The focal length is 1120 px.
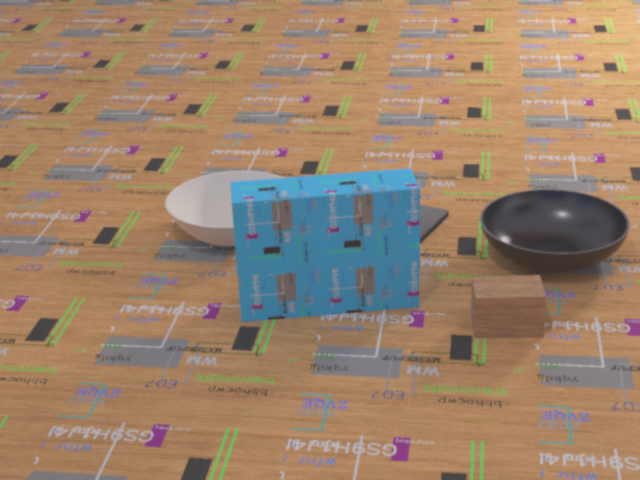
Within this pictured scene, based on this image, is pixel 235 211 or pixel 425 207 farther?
pixel 425 207

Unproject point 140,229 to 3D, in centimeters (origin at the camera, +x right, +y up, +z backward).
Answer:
(-25.7, 1.5, -160.5)

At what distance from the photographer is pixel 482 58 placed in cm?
223.1

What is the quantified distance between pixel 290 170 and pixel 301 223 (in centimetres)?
47.0

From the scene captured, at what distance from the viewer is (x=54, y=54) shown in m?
2.370

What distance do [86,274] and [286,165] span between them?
0.428 metres

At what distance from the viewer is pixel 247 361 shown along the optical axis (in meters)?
1.288

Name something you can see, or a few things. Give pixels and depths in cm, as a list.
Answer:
- block (508, 306): 129.0 cm

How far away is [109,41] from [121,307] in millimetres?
1170

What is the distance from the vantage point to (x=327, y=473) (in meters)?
1.103

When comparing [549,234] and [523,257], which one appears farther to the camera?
[549,234]

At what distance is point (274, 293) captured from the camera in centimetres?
135.1

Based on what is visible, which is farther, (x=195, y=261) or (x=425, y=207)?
(x=425, y=207)

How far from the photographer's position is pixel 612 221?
1492mm

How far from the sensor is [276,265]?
133.4cm

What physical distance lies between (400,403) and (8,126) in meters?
1.089

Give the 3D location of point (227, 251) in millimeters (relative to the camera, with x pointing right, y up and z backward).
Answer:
(-127, -16, -1534)

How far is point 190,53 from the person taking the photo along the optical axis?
2337 millimetres
